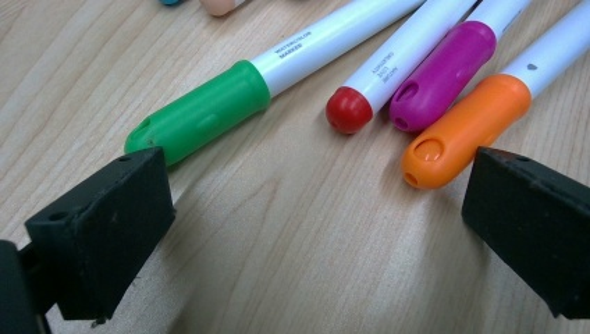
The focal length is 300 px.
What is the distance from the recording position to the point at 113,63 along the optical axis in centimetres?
11.8

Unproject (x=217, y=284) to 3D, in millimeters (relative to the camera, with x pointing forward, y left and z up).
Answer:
(88, 23, -34)

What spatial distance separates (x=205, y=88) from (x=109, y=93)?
1.76 inches

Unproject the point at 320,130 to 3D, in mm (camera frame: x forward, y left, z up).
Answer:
(107, -9, 13)

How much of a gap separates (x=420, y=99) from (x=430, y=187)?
0.091 feet

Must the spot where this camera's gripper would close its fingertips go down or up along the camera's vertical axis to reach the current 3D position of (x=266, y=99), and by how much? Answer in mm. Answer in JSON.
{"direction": "up", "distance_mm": 24}

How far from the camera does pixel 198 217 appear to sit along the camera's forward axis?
0.095 m

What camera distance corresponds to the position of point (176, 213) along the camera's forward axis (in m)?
0.095

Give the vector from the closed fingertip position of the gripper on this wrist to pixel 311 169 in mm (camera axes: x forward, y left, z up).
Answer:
(-10, 5, 1)

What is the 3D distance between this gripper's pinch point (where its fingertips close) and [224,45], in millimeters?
65

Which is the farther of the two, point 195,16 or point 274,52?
point 195,16

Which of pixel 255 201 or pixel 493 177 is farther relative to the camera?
pixel 255 201

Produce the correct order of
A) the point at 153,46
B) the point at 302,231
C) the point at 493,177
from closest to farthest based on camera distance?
the point at 493,177
the point at 302,231
the point at 153,46

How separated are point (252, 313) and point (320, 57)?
0.084 meters

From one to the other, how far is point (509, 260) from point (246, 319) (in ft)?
0.227

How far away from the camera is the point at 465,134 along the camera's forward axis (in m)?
0.088

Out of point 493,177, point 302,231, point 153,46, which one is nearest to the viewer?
point 493,177

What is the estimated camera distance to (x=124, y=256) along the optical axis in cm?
6.4

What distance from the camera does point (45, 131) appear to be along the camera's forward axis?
10.6 cm

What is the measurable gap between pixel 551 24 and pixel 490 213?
10.7cm

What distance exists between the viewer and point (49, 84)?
0.373 ft

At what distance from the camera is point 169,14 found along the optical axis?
0.419 feet

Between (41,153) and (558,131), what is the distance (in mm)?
182

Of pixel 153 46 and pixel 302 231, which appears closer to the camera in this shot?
pixel 302 231

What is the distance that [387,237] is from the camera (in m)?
0.093

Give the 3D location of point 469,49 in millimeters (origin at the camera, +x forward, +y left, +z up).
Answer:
(100, -58, 40)

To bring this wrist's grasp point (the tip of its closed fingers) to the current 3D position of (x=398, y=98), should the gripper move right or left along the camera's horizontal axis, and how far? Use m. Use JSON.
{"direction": "right", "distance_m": 0.024}
